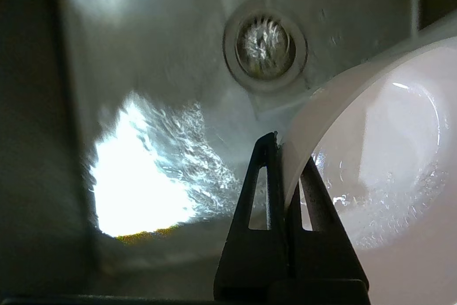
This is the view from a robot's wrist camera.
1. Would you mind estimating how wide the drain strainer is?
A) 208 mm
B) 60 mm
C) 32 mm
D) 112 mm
D)
